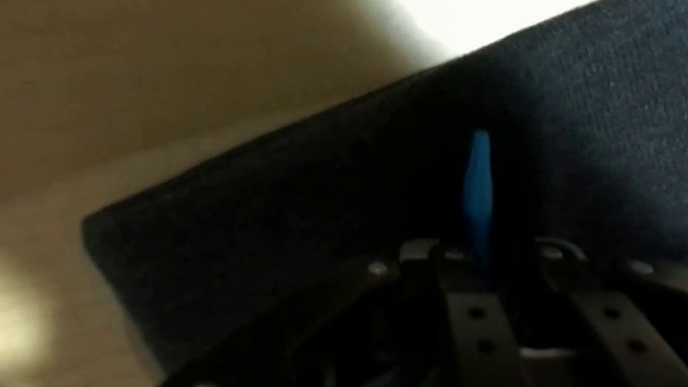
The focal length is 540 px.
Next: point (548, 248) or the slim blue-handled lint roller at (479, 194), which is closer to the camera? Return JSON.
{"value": "point (548, 248)"}
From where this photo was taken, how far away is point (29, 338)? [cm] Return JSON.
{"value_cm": 18.9}
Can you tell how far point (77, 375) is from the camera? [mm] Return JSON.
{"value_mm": 192}
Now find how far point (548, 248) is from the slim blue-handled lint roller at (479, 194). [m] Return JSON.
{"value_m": 0.031}
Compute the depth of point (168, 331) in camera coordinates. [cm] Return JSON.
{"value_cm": 17.3}
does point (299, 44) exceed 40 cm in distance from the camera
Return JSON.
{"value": false}
